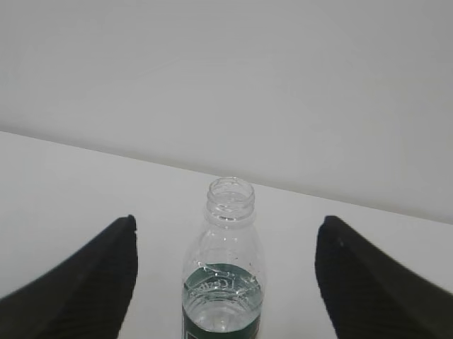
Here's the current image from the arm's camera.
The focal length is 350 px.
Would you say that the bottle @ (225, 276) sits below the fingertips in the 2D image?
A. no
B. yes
B
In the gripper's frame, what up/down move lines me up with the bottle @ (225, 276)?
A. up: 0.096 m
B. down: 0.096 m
B
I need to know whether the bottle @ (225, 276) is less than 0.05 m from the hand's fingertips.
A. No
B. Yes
A
